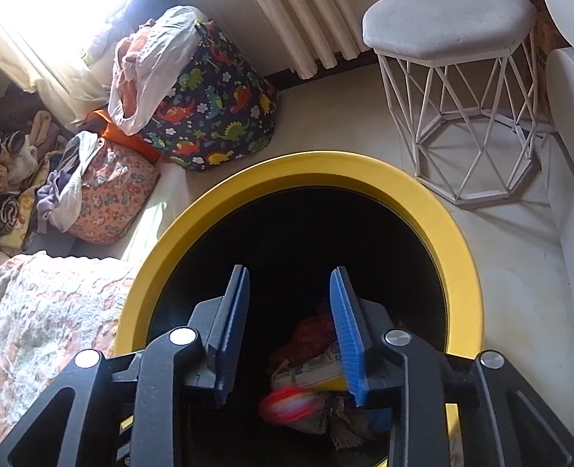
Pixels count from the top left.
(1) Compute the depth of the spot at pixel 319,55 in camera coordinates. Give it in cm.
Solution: 99.6 centimetres.
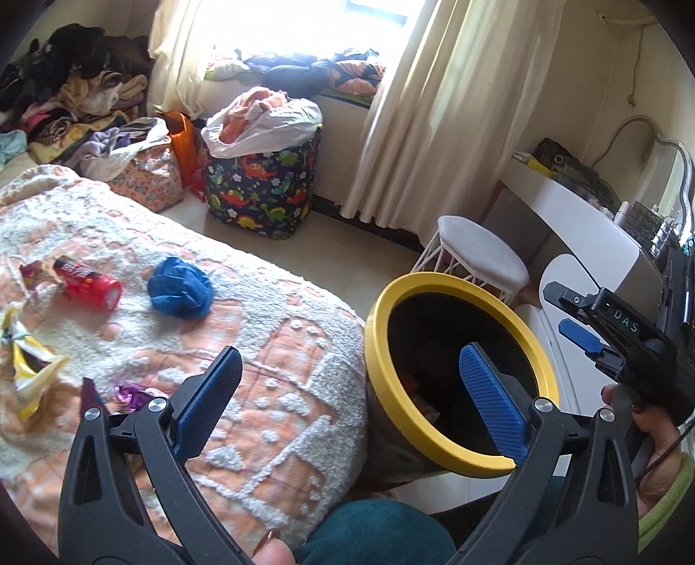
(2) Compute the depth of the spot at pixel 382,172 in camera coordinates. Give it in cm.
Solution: 110.1 centimetres.
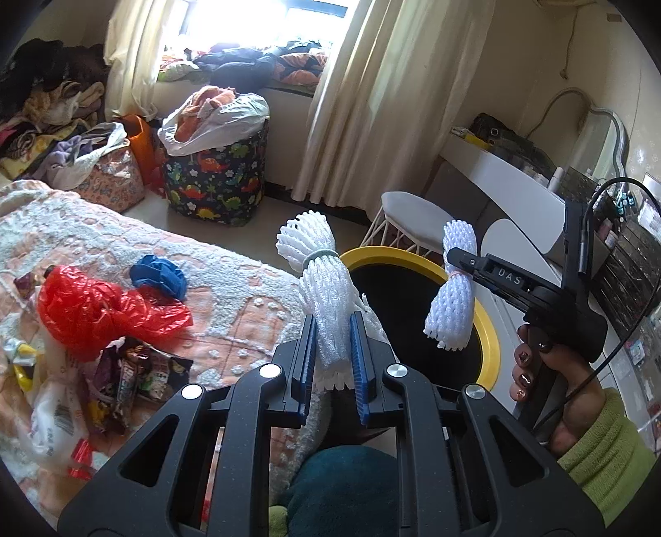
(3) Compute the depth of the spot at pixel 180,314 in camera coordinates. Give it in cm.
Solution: 20.8 centimetres.
